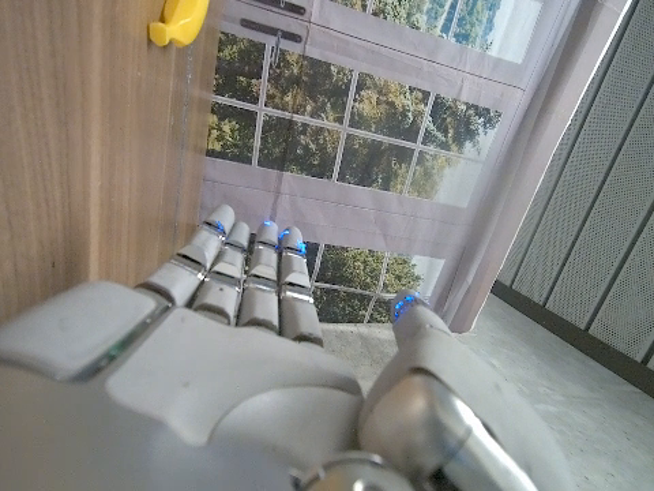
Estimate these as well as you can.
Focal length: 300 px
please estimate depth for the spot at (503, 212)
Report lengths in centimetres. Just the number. 86.7
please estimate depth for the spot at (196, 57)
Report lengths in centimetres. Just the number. 43.6
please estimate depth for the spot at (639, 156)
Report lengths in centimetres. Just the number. 123.3
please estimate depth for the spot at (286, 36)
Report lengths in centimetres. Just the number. 63.7
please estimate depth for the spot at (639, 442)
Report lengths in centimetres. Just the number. 81.1
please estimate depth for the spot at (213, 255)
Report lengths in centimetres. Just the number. 12.5
